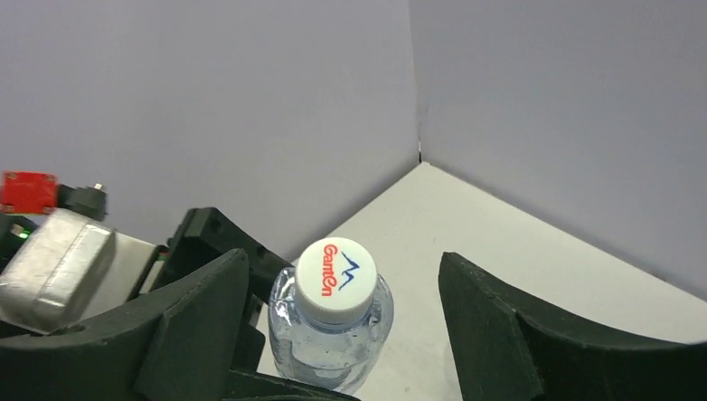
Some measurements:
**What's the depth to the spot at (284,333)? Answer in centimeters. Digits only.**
16.5

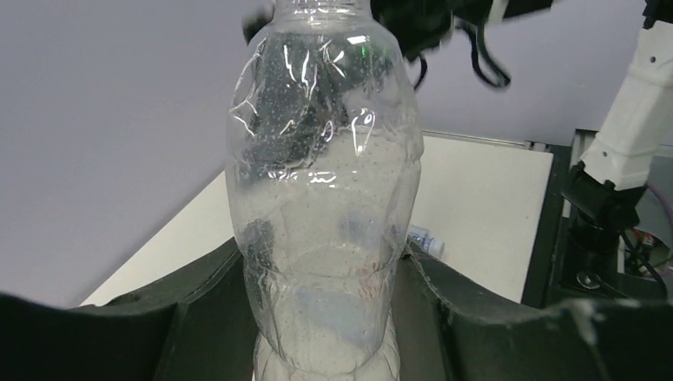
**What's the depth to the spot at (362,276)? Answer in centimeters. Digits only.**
8.8

